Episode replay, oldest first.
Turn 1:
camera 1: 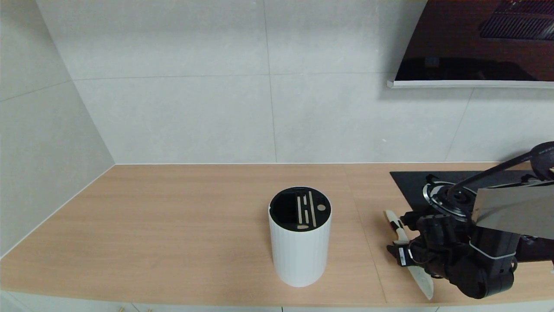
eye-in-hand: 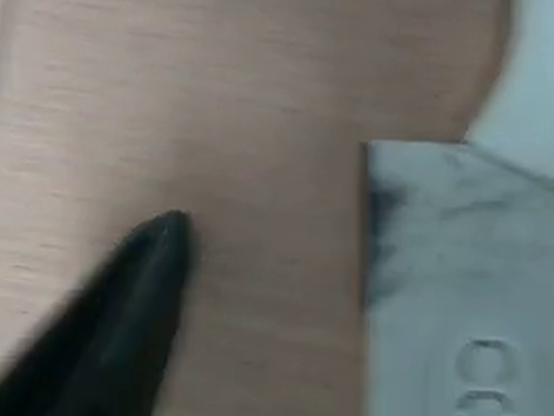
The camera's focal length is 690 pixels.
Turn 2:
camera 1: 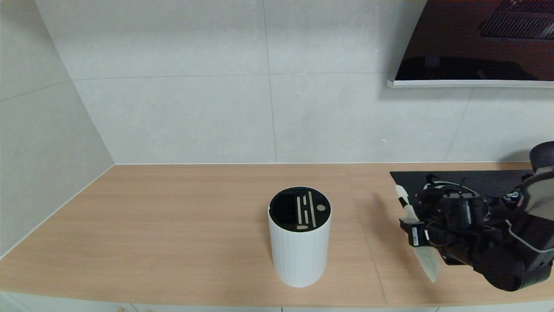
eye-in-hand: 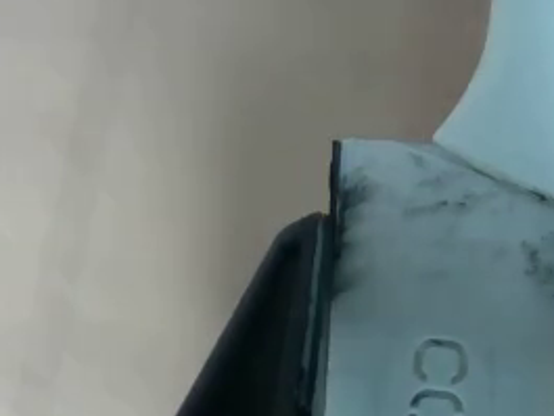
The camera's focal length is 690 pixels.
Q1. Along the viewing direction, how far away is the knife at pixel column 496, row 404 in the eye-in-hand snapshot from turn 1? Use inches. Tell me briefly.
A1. Roughly 4.9 inches.

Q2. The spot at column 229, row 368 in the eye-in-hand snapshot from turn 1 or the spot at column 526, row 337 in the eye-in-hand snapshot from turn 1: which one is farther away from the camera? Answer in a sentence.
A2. The spot at column 229, row 368 in the eye-in-hand snapshot from turn 1, it's more distant.

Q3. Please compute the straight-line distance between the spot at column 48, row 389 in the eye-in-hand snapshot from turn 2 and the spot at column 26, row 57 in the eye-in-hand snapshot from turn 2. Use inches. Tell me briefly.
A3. Around 4.2 inches, point to point.

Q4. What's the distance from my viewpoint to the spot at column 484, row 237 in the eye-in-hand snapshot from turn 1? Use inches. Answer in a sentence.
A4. I'd estimate 5.2 inches.

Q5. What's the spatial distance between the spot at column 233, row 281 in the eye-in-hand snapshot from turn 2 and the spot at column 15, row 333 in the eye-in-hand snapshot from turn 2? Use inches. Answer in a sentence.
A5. I'd say 2.5 inches.

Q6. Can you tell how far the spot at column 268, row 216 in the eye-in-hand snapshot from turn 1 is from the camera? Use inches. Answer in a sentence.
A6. I'd estimate 6.0 inches.

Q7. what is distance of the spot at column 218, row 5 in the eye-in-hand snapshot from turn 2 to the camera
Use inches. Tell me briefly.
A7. 9.2 inches or so.

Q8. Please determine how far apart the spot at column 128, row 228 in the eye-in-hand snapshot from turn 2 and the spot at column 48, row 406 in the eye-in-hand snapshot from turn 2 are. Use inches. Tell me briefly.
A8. Estimated: 2.2 inches.

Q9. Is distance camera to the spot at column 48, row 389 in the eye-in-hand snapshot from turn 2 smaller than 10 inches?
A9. Yes

